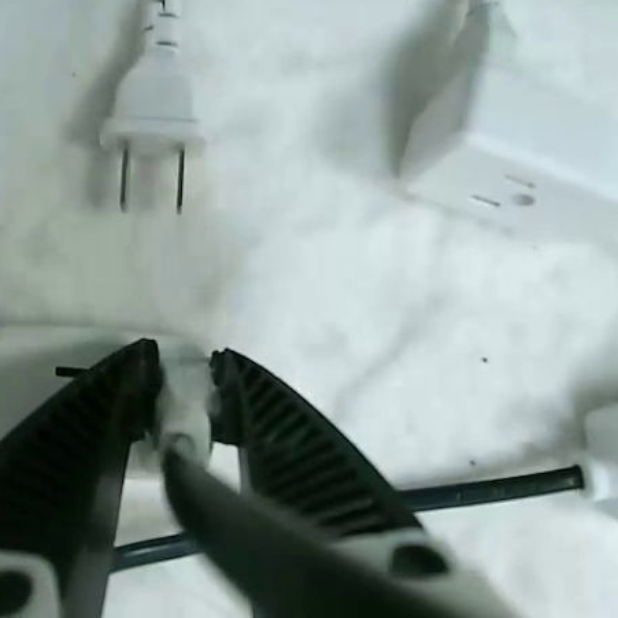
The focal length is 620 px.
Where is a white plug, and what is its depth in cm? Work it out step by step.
Location: (154, 124)
Opposite edges: (118, 90), (195, 115)
Apparent span = sqrt((195 - 118)**2 + (115 - 90)**2) = 81 px
True span ~ 1.8 cm
Distance from the camera = focal length * true span / apparent span = 620 * 1.8 / 81 = 13.8 cm
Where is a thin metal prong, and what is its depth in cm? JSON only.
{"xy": [181, 171], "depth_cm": 14.3}
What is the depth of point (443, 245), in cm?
15.2
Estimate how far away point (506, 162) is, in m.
0.140
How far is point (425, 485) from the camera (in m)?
0.150
